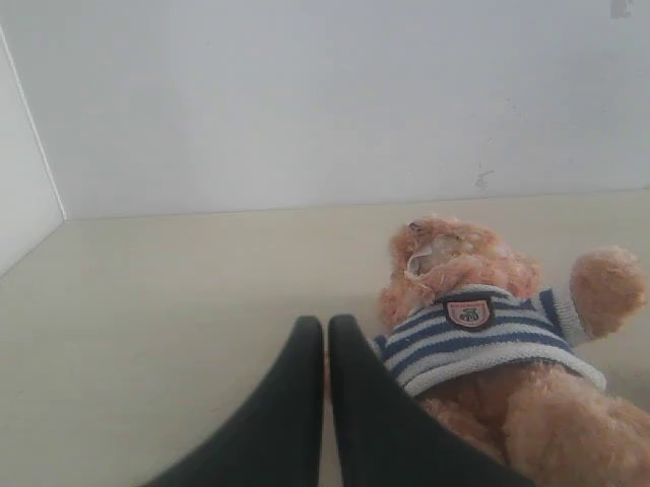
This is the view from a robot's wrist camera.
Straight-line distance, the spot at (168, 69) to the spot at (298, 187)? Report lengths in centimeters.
Roughly 20.6 cm.
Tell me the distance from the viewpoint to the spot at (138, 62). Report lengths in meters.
Roughly 0.567 m.
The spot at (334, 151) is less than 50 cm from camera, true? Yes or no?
No.
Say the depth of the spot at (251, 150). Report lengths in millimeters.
Roughly 619 mm.
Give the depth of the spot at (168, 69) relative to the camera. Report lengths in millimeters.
Roughly 571 mm.
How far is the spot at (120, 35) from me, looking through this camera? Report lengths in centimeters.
Roughly 55.3 cm.
